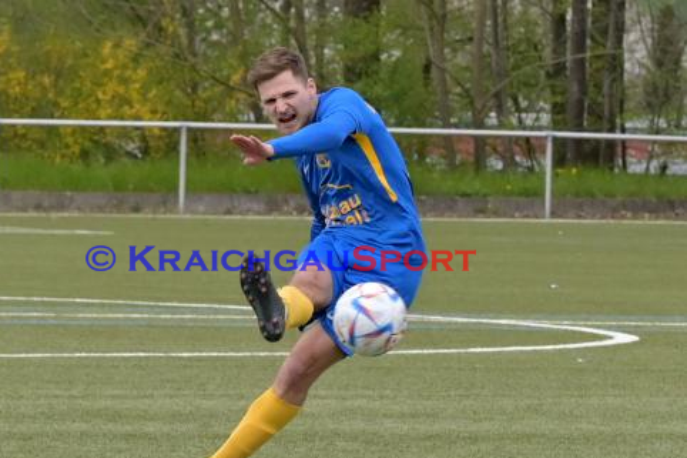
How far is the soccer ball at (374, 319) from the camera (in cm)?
1635.9
